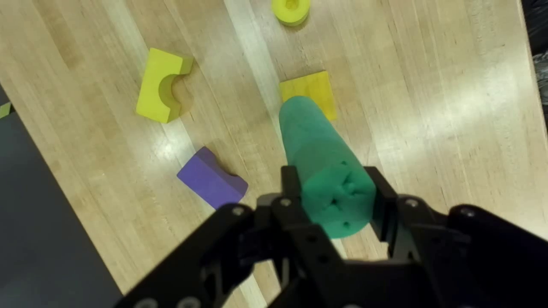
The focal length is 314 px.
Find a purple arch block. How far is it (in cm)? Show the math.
Position in the image: (210, 178)
Opposite edges: (200, 196), (224, 168)
Size in pixels = sqrt((224 - 200)^2 + (196 - 168)^2) = 37 px
Physical size ≈ 4.3 cm
Depth = focal length * physical size / size in pixels = 314 * 4.3 / 37 = 36.5 cm
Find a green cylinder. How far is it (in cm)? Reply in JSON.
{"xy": [327, 165], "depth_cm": 14.1}
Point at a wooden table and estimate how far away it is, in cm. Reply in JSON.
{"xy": [94, 128], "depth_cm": 40.3}
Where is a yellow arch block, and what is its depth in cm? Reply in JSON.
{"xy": [151, 87], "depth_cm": 34.2}
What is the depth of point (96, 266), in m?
1.727
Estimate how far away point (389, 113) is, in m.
0.365
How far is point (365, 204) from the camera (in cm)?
14.5
